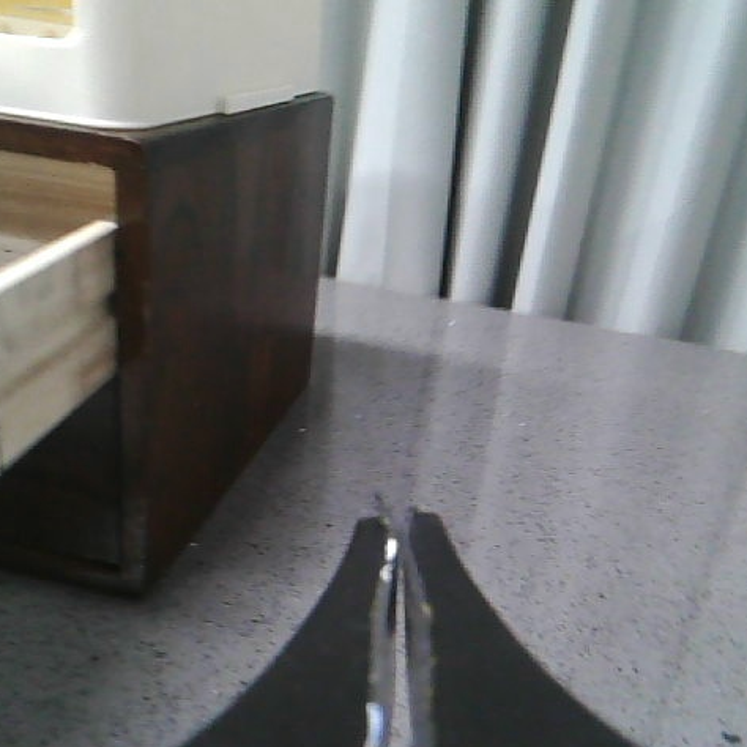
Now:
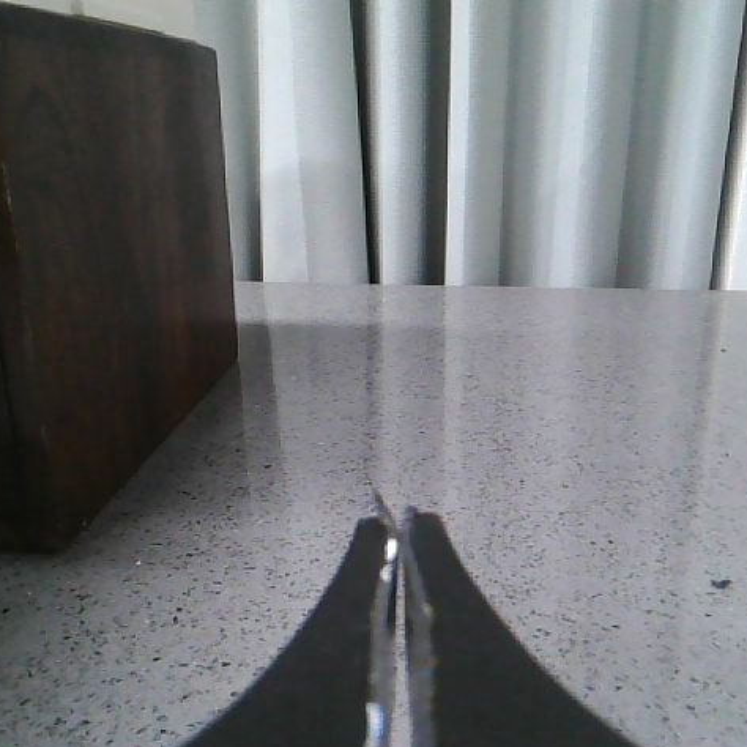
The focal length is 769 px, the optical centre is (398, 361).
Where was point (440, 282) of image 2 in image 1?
[508, 306]
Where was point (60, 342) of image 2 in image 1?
[168, 423]
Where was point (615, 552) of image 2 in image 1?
[637, 688]
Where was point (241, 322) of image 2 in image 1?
[314, 331]
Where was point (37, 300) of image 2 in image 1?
[155, 392]
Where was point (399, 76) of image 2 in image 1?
[502, 103]
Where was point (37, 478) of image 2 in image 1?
[132, 538]
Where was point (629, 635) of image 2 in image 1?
out of view
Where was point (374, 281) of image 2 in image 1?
[444, 294]
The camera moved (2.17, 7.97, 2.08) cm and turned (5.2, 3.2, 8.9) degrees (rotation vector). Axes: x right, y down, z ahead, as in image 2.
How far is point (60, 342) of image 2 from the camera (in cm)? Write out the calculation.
Same point in image 1: (168, 423)
Lens distortion: small
Without the rotation = (168, 423) rotated by (-5.2, -3.2, -8.9) degrees = (135, 535)
Disparity in y = 535 - 342 = 193 px
Pixels from centre = 535 - 361 = 174 px
Depth = (focal length * move down - pixels from centre * move ahead) / disparity = (769 * 7.97 - 174 * 2.08) / 193 = (6128.93 - 361.92) / 193 = 5767.01 / 193 = 29.9 cm
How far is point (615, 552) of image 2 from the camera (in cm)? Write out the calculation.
Same point in image 1: (637, 688)
Lens distortion: small
Without the rotation = (637, 688) rotated by (-5.2, -3.2, -8.9) degrees = (654, 727)
Disparity in y = 727 - 552 = 175 px
Pixels from centre = 727 - 361 = 366 px
Depth = (focal length * move down - pixels from centre * move ahead) / disparity = (769 * 7.97 - 366 * 2.08) / 175 = (6128.93 - 761.28) / 175 = 5367.65 / 175 = 30.7 cm
